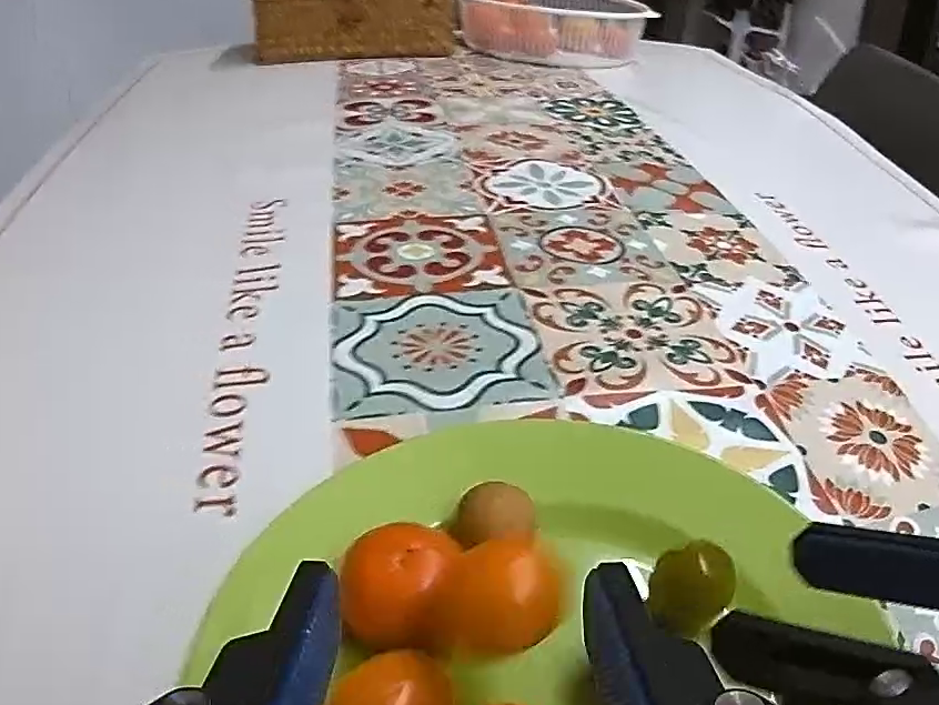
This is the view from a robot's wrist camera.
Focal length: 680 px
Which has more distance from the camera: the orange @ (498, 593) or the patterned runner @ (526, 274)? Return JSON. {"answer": "patterned runner"}
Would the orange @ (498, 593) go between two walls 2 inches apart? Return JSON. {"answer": true}
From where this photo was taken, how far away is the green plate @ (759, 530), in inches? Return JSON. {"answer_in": 8.8}
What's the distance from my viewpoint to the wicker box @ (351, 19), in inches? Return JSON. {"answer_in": 29.2}
